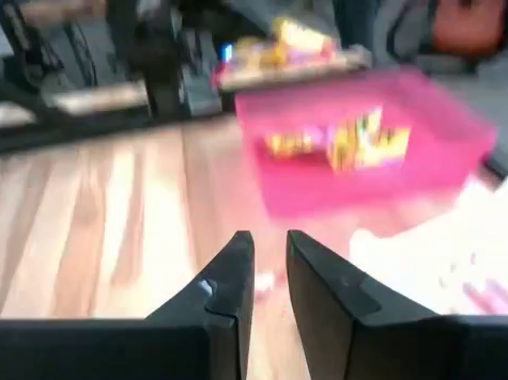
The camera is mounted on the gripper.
What's the depth to the shallow pink plastic bin near 304,188?
A: 24 cm
B: 34 cm
Answer:
B
is the shallow pink plastic bin near 304,188 over 40 cm wide
A: No
B: Yes
Answer:
A
